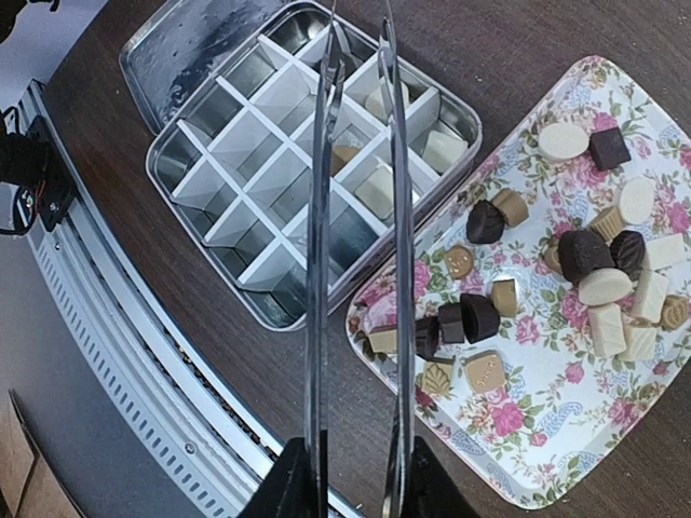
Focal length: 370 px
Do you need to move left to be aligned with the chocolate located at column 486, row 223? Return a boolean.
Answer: false
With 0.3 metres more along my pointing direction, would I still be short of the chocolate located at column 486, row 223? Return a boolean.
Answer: false
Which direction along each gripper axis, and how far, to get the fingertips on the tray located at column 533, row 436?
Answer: right by 0.129 metres, down by 0.118 metres, forward by 0.086 metres
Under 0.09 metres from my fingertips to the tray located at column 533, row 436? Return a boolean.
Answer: false
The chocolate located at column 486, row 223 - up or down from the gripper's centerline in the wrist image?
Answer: up
